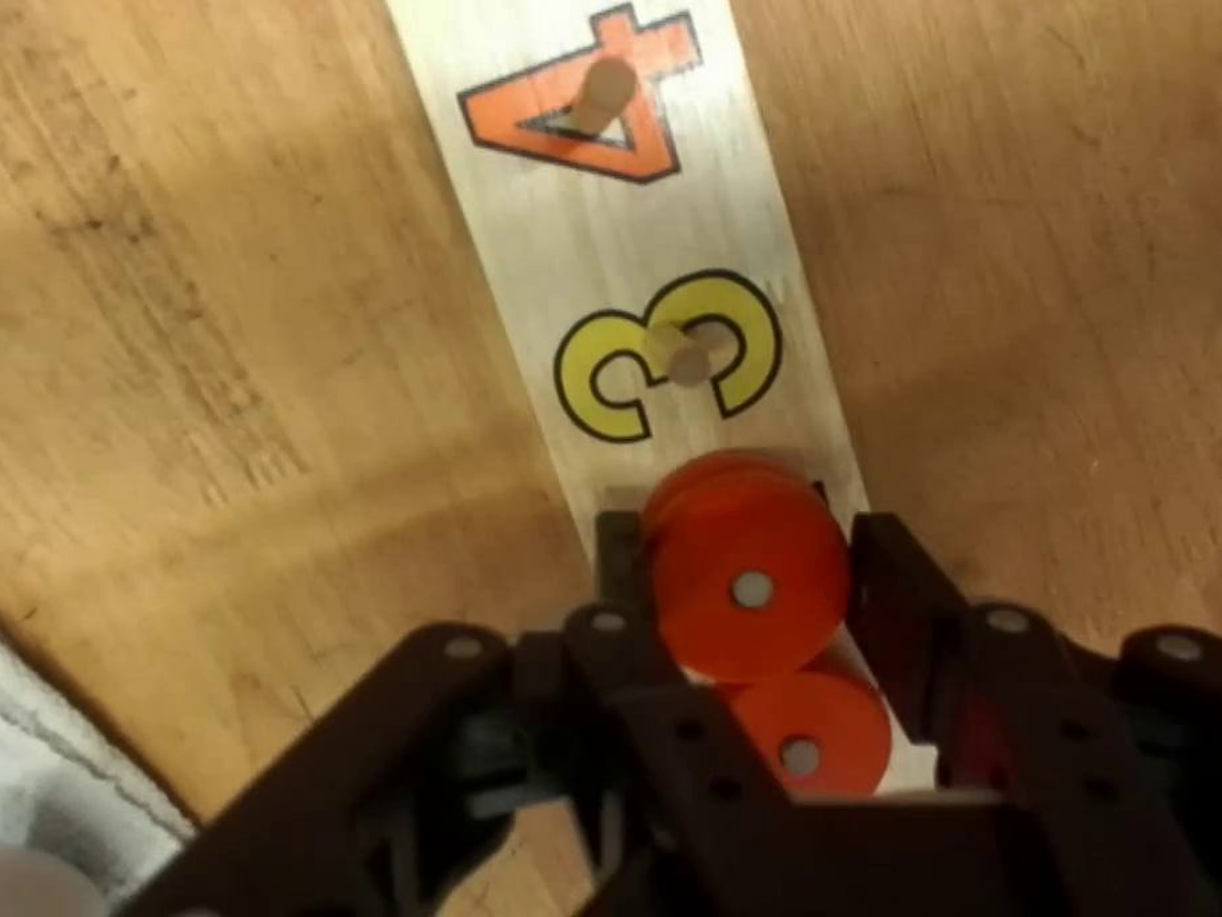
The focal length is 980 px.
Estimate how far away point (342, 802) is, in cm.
9.2
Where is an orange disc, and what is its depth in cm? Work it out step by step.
Pixel: (745, 545)
Opposite edges: (729, 466), (770, 677)
Apparent span = sqrt((770 - 729)^2 + (677 - 466)^2) = 215 px
Real span ≈ 3.7 cm
Depth = focal length * real span / apparent span = 980 * 3.7 / 215 = 16.9 cm
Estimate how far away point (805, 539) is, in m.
0.165
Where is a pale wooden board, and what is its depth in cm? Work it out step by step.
Pixel: (590, 238)
Opposite edges: (486, 273), (779, 191)
Apparent span = sqrt((779 - 486)^2 + (273 - 191)^2) = 304 px
Real span ≈ 5.6 cm
Depth = focal length * real span / apparent span = 980 * 5.6 / 304 = 18.1 cm
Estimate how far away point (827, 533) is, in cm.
16.6
